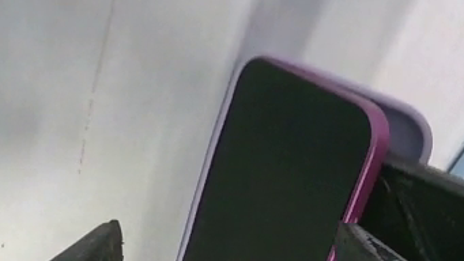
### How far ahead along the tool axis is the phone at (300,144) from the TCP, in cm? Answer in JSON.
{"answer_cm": 3.7}

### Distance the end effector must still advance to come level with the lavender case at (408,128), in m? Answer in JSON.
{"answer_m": 0.038}

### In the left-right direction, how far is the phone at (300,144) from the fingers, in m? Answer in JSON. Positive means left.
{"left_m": -0.024}

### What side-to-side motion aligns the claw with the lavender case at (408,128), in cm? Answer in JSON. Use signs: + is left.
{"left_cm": -5.9}

